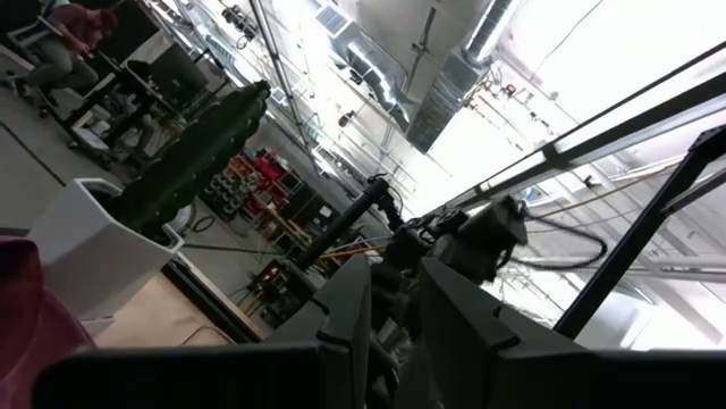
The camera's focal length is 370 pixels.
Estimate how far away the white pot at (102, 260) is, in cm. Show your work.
Actual span ~ 12.8 cm
Edge pixels: (51, 202), (140, 288)
Apparent span = sqrt((140 - 51)**2 + (288 - 202)**2) = 124 px
Distance = focal length * actual span / apparent span = 370 * 12.8 / 124 = 38.2 cm
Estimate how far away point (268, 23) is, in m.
4.372
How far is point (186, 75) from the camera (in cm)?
402.3
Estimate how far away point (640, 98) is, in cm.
159.0
